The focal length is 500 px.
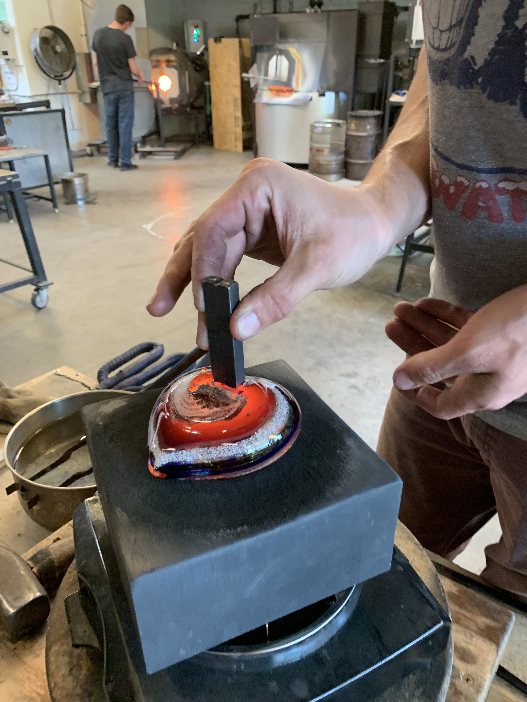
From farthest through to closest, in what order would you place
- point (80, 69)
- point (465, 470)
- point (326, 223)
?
point (80, 69) > point (465, 470) > point (326, 223)

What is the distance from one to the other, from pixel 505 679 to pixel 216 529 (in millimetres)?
513

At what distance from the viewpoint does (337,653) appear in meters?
0.49

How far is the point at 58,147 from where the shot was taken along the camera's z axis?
4.43 meters

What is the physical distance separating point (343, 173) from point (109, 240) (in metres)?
2.25

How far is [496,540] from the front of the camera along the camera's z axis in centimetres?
146

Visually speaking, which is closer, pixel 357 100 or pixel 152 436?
pixel 152 436

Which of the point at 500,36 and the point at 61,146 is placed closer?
the point at 500,36

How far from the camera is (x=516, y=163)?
0.60m

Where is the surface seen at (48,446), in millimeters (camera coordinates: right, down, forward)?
(-486, 216, 1135)

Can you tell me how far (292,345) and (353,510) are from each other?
1.89 metres

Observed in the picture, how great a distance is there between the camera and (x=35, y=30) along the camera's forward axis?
5406mm

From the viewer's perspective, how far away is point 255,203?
0.60m

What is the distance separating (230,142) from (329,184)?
21.1 feet

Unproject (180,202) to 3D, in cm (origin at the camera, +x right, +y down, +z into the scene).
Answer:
(-71, -128, 433)

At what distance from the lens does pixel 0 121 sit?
3.90 meters

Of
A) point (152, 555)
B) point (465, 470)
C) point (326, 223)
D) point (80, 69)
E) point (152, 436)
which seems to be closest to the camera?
point (152, 555)

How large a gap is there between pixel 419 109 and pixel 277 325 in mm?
1714

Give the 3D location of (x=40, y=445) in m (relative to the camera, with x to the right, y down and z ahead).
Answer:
(-0.50, 0.21, 1.12)

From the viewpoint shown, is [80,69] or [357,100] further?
[80,69]

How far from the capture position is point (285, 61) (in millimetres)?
4848

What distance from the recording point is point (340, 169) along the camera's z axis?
4469mm

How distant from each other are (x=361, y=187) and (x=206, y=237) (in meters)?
0.27
